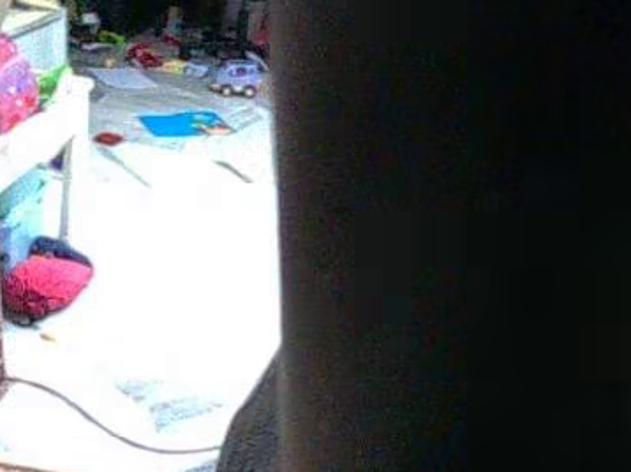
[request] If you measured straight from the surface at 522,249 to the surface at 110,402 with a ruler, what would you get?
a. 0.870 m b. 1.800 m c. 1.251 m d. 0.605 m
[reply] c
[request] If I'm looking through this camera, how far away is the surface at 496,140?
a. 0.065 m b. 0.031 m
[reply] a
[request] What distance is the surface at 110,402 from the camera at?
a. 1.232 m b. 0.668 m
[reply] a
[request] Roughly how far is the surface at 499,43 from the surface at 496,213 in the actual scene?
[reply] 0.016 m.
